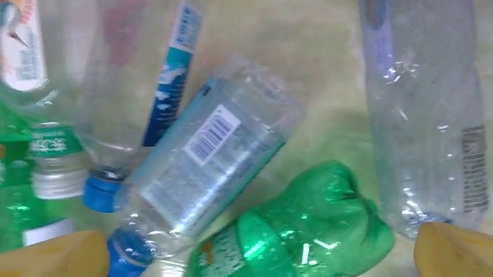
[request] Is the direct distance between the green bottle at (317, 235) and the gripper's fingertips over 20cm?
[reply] no
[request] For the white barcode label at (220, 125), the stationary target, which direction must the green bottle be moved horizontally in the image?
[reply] left
